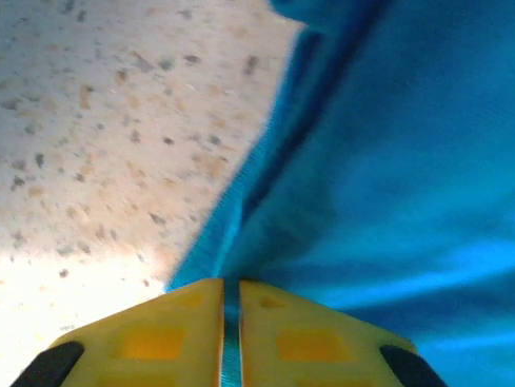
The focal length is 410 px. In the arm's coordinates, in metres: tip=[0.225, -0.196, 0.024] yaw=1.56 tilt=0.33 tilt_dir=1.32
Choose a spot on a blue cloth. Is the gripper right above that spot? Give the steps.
Blue cloth: at (395, 198)
Where the gripper would land: (213, 257)
Error right in the picture ≈ 0.041 m
Error up in the picture ≈ 0.017 m
Picture right, in the arm's axes = (cos(yaw), sin(yaw)) = (cos(1.56), sin(1.56)) = (0.011, 1.000)
Picture up, in the arm's axes = (-sin(yaw), cos(yaw)) = (-1.000, 0.011)
Move = error right · picture right + error up · picture up = 0.041 · (0.011, 1.000) + 0.017 · (-1.000, 0.011) = (-0.017, 0.041) m
New position = tip + move = (0.225, -0.196) + (-0.017, 0.041) = (0.208, -0.155) m
Length of the move = √((-0.017)² + 0.041²) = 0.044 m
Lined up (within 0.02 m)? 0.044 ≥ 0.02, so no
